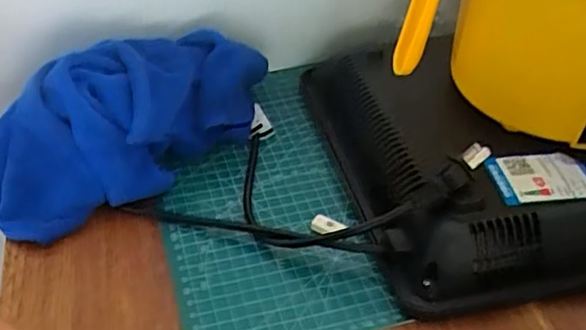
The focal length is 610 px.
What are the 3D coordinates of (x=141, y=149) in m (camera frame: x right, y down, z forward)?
(-0.114, -0.012, 0.452)

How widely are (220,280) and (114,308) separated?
7.2 cm

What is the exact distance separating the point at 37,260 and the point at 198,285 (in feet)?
0.38

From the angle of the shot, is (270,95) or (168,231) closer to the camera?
(168,231)

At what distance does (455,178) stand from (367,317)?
0.10 m

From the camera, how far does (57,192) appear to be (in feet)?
1.43

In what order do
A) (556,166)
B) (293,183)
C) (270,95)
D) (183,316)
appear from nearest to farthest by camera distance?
(183,316) → (556,166) → (293,183) → (270,95)

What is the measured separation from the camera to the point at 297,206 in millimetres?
468

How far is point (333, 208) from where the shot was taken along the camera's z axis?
47.0 centimetres

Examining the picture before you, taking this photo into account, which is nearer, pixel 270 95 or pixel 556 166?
pixel 556 166

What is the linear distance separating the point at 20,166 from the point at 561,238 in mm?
377

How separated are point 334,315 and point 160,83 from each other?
0.22m

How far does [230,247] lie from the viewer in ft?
1.41

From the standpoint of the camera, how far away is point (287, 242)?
0.42 m

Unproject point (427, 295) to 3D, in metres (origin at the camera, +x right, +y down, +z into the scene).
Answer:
(0.086, 0.084, 0.396)

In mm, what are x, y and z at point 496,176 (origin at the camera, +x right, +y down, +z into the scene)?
(136, 8, 420)

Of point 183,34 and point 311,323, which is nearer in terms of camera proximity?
point 311,323

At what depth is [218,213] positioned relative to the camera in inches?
17.97

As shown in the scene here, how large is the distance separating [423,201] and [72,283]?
23.9cm

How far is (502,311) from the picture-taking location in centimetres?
39.9

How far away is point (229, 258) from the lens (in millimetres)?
422

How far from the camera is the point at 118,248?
0.42m

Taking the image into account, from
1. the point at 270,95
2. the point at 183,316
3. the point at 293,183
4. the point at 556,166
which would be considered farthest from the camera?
the point at 270,95
